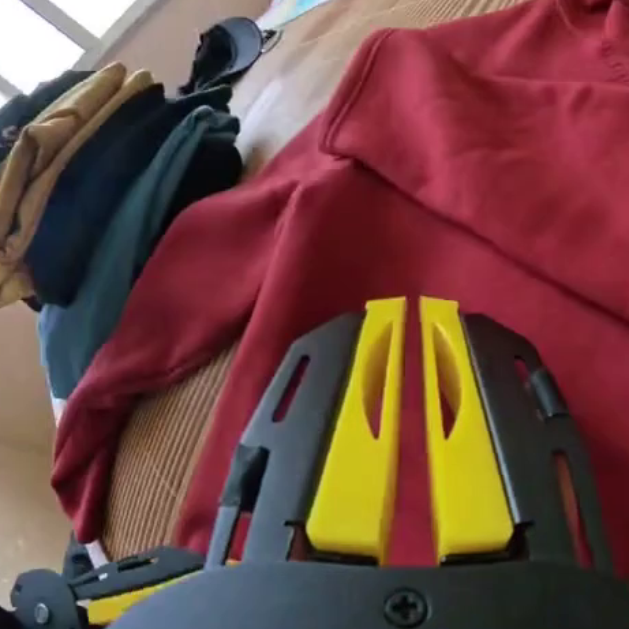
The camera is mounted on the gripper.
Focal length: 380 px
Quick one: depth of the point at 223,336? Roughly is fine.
370 mm

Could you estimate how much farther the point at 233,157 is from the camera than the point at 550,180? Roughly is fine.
331 mm

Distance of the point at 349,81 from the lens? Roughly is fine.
344 mm

